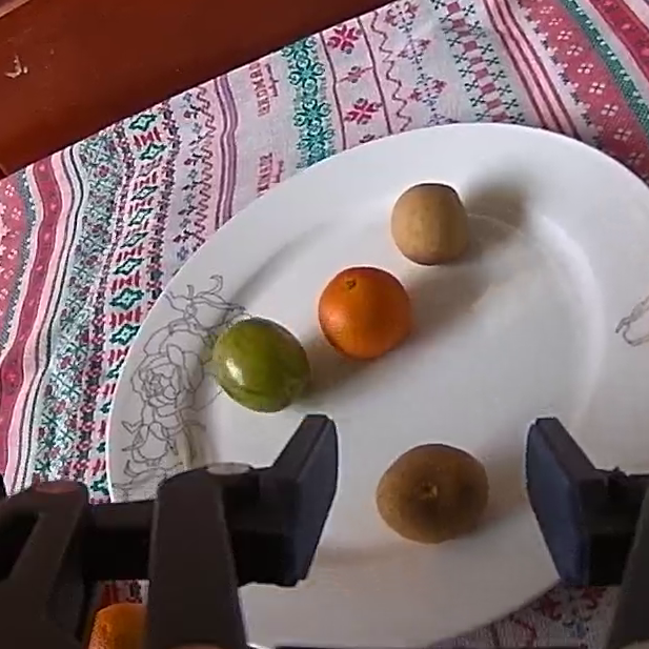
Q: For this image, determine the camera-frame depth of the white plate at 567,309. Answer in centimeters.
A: about 24.2 centimeters
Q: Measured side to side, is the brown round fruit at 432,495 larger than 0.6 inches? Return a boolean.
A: true
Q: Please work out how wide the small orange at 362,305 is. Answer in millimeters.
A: about 29 millimeters
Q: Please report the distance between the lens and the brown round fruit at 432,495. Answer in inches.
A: about 7.4 inches
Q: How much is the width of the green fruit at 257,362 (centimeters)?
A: about 3.0 centimeters
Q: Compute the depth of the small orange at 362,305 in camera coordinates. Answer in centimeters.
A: about 24.6 centimeters
